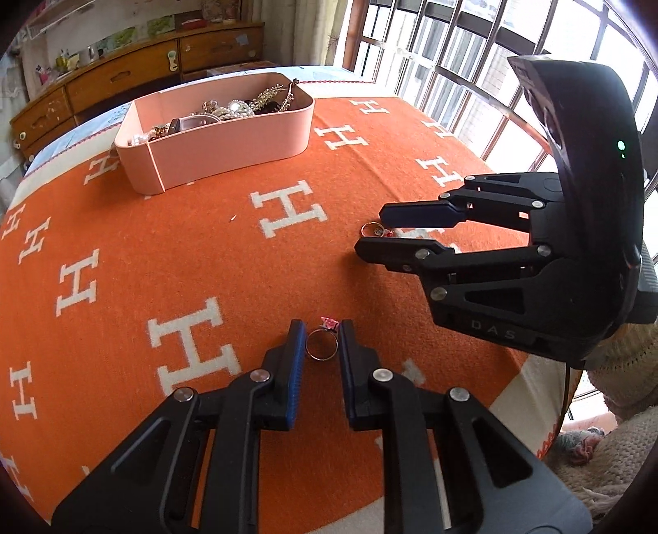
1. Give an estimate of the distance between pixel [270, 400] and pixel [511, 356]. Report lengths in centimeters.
16.5
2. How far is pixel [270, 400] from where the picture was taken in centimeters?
6.8
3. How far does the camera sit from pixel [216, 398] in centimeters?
6.6
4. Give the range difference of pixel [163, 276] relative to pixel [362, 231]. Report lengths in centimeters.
-4.1
